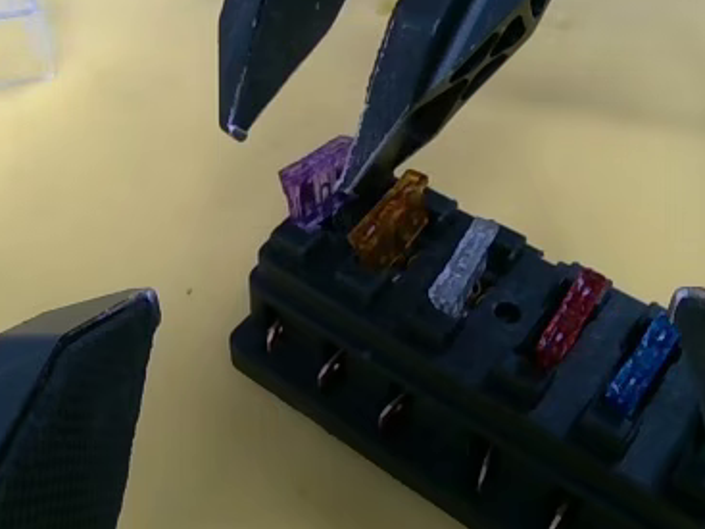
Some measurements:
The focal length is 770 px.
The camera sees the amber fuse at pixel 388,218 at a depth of 13.2 cm.
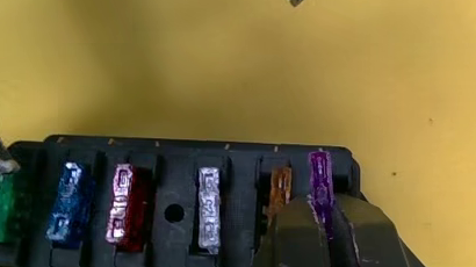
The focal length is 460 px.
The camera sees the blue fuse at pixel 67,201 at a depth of 10.3 cm.
